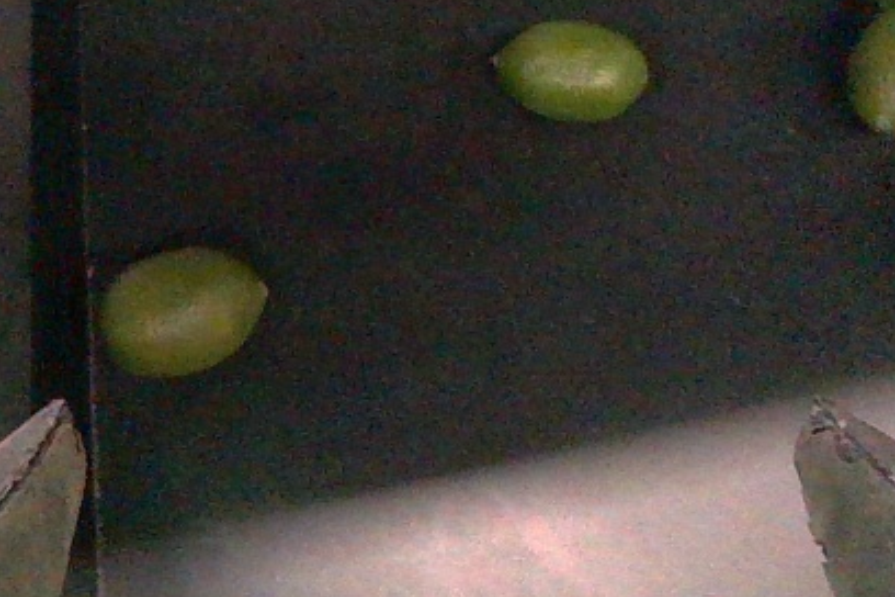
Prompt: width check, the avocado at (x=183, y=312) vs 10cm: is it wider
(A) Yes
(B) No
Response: (B) No

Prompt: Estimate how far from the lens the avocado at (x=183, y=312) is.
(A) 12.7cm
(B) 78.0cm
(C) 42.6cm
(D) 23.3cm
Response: (C) 42.6cm

